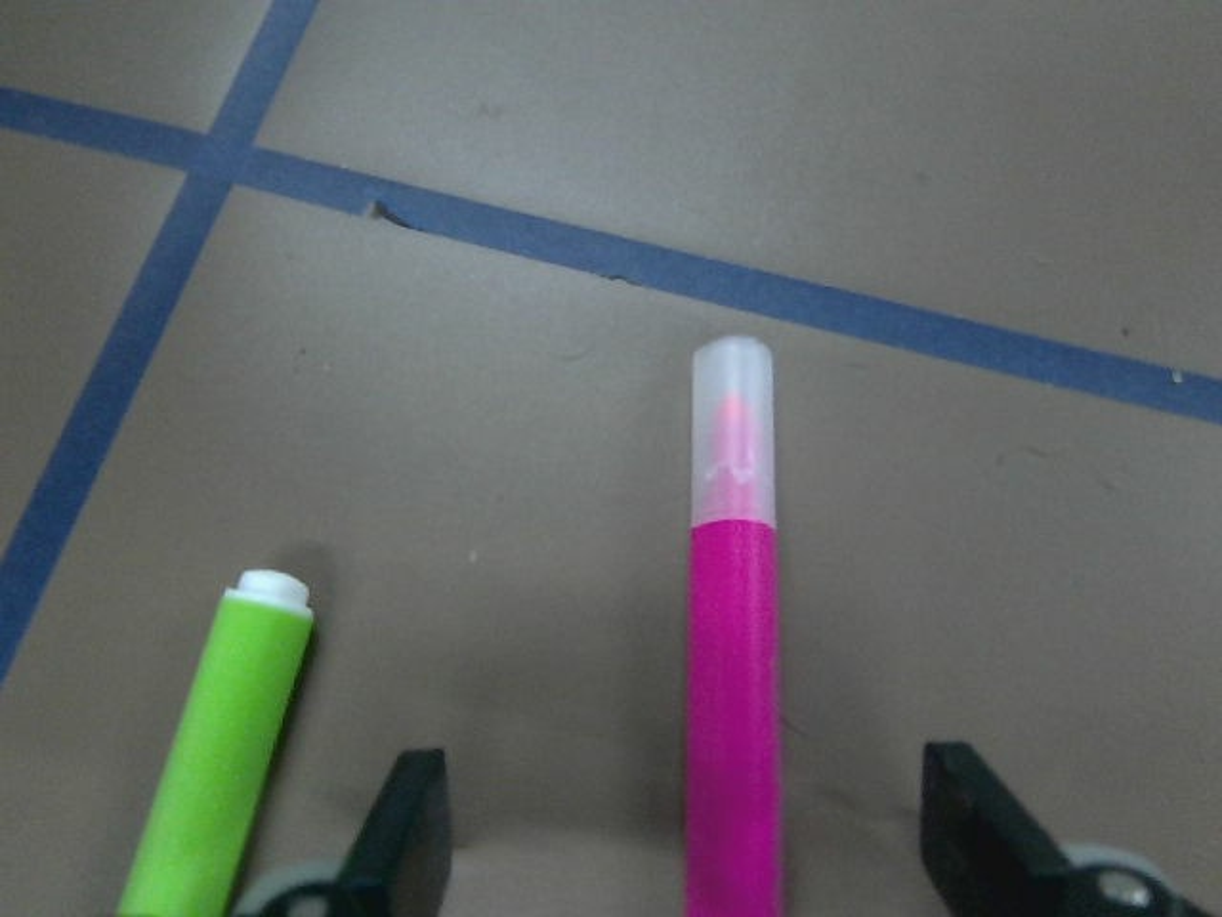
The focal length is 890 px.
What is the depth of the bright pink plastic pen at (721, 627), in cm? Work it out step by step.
Real size ≈ 1.5 cm
Opposite edges: (690, 627), (778, 627)
Size in the image = 778 - 690 = 88 px
Depth = focal length × real size / size in the image = 890 × 1.5 / 88 = 15.2 cm
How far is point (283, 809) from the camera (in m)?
0.150
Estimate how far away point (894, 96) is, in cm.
20.0
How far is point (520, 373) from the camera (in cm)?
17.6
